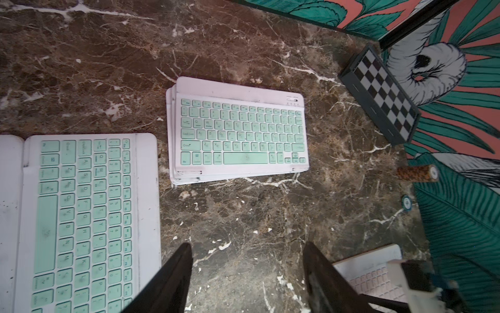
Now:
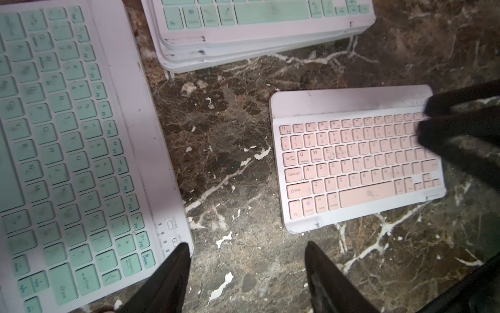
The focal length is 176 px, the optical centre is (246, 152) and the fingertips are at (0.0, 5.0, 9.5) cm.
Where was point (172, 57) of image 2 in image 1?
[179, 180]
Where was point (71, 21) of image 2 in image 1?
[122, 148]
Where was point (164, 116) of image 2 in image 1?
[164, 213]
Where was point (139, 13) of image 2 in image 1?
[164, 143]
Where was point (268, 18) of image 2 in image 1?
[242, 161]
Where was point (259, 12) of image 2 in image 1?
[238, 158]
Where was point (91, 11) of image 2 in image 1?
[135, 142]
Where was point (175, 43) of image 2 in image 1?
[183, 174]
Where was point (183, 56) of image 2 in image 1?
[186, 179]
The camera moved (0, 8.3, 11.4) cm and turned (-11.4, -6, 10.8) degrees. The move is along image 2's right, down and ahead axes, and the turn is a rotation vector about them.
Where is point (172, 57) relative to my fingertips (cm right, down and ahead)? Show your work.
Match in image 1: (179, 180)
Lens distortion: small, but non-square pixels can throw off triangulation
Depth by eye ≈ 16.3 cm
Right of the camera ≈ -6.8 cm
Down from the camera ≈ -8.2 cm
Offset = (right, down, depth) − fingertips = (-6.8, -8.2, 16.3) − (0.0, 5.0, 9.5) = (-6.8, -13.2, 6.8) cm
Between the fingers? no
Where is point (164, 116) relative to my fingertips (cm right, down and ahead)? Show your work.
Match in image 1: (164, 213)
Lens distortion: small, but non-square pixels can throw off triangulation
Depth by eye ≈ 17.7 cm
Right of the camera ≈ -8.2 cm
Down from the camera ≈ -3.3 cm
Offset = (right, down, depth) − fingertips = (-8.2, -3.3, 17.7) − (0.0, 5.0, 9.5) = (-8.2, -8.3, 8.2) cm
Between the fingers? no
